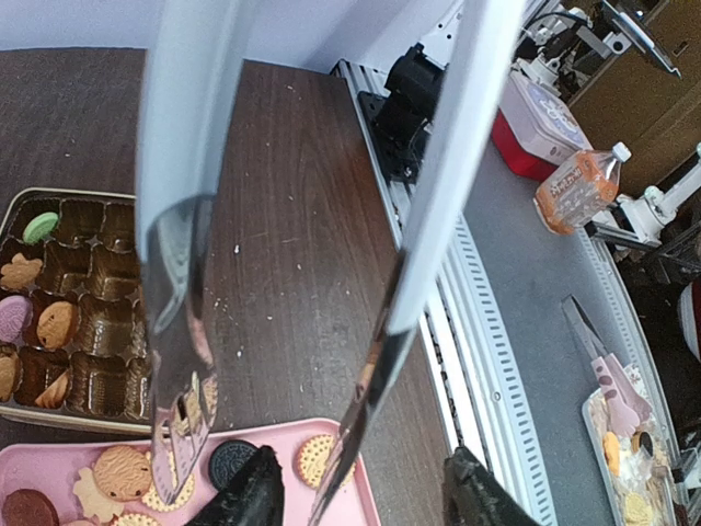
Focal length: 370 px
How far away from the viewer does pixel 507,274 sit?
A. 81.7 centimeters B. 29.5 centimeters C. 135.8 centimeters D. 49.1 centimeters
D
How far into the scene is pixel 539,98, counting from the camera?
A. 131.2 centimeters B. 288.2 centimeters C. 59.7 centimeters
C
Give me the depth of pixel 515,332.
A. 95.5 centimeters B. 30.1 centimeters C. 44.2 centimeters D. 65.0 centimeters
C
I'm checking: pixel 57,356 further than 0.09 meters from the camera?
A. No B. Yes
B
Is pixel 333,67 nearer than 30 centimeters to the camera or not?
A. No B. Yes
A
